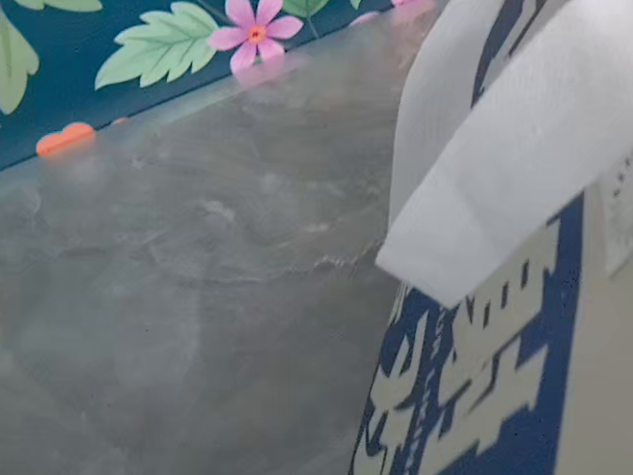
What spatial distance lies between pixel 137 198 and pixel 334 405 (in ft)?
0.56

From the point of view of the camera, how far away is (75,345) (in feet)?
1.21

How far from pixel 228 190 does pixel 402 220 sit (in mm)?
299

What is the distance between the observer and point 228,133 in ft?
1.43

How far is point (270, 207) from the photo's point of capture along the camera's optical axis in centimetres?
39.6

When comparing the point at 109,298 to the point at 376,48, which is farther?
the point at 376,48

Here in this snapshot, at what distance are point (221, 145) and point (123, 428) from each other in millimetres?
164

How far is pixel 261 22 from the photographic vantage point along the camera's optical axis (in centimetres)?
45.3

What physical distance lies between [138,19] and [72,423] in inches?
8.35

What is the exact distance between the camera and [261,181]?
409 millimetres

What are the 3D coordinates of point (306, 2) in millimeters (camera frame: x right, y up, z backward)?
(-6, 151, -454)

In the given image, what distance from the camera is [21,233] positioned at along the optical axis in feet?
1.37

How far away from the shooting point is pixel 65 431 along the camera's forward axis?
0.34 meters

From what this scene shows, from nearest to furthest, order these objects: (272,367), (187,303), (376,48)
(272,367) → (187,303) → (376,48)

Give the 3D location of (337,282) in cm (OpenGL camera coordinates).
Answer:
(1.3, -2.2, -35.9)

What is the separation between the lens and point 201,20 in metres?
0.43

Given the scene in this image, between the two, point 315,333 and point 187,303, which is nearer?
point 315,333

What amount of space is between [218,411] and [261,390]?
0.065ft

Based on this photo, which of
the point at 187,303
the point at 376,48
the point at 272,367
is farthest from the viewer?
the point at 376,48

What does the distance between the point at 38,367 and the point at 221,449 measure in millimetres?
100

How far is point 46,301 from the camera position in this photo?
0.39m

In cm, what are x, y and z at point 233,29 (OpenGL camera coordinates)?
(-5.0, 12.8, -44.8)

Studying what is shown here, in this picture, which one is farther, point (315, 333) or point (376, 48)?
point (376, 48)
